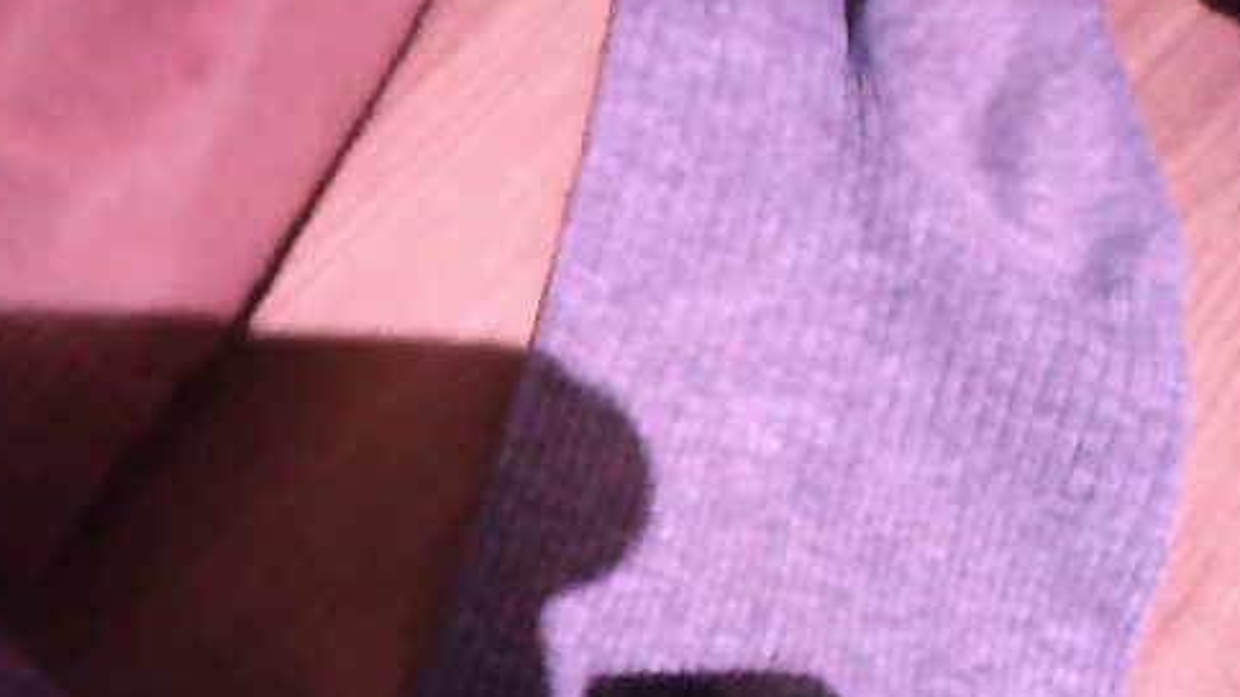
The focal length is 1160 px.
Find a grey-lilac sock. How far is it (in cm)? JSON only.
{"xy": [869, 278], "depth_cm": 14.6}
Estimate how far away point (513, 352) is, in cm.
14.4
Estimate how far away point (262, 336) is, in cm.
14.0
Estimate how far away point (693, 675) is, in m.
0.131
